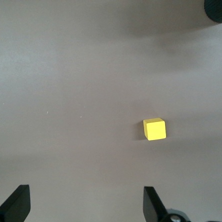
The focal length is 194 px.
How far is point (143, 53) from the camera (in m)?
0.53
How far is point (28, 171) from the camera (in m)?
0.61
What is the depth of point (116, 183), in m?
0.61
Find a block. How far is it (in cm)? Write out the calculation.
Position in the image: (155, 129)
Opposite edges: (143, 130), (166, 127)
Apparent span = √((166 - 143)² + (130 - 127)²) = 23 px
Physical span ≈ 6.1 cm
Distance = focal length · physical span / apparent span = 194 · 6.1 / 23 = 51.5 cm
